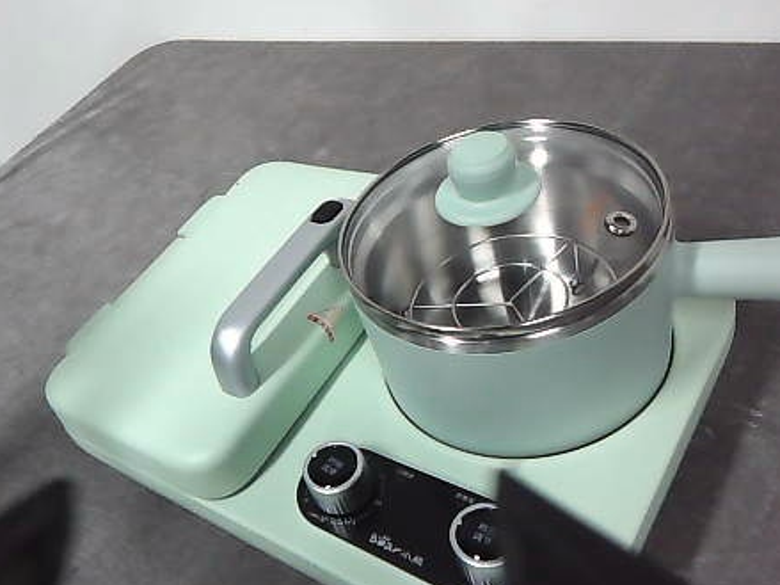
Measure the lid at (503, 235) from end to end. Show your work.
Actual span: about 15.1 cm
Edges: (347, 275), (667, 195)
Apparent span = sqrt((667 - 347)^2 + (275 - 195)^2) = 330 px
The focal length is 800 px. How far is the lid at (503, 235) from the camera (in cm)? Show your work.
Distance from the camera = focal length * actual span / apparent span = 800 * 15.1 / 330 = 36.6 cm
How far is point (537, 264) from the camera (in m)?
0.376
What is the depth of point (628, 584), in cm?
8.6
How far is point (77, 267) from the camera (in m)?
0.773
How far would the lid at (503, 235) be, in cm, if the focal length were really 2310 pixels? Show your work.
Distance from the camera = focal length * actual span / apparent span = 2310 * 15.1 / 330 = 105.7 cm
